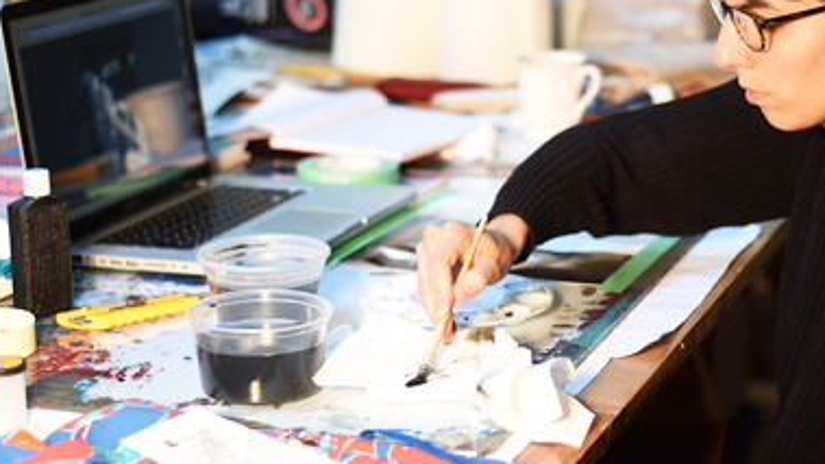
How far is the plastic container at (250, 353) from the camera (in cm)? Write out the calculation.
Endpoints: (186, 311), (332, 311)
Physical span ≈ 11.5 cm
Span in pixels = 332 − 186 = 146 px
Focal length ≈ 1250 px
Distance = focal length × physical span ÷ span in pixels = 1250 × 11.5 ÷ 146 = 98.5 cm
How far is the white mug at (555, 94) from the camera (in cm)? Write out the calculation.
Endpoints: (545, 50), (545, 139)
Physical span ≈ 12.8 cm
Span in pixels = 139 − 50 = 89 px
Distance = focal length × physical span ÷ span in pixels = 1250 × 12.8 ÷ 89 = 179.8 cm
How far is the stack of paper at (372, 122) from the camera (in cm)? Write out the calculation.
Endpoints: (248, 110), (469, 132)
Physical span ≈ 31.9 cm
Span in pixels = √((469 − 248)² + (132 − 110)²) = 222 px
Distance = focal length × physical span ÷ span in pixels = 1250 × 31.9 ÷ 222 = 179.6 cm
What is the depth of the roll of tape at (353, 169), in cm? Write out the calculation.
Endpoints: (296, 169), (399, 169)
Physical span ≈ 13.3 cm
Span in pixels = 399 − 296 = 103 px
Distance = focal length × physical span ÷ span in pixels = 1250 × 13.3 ÷ 103 = 161.4 cm
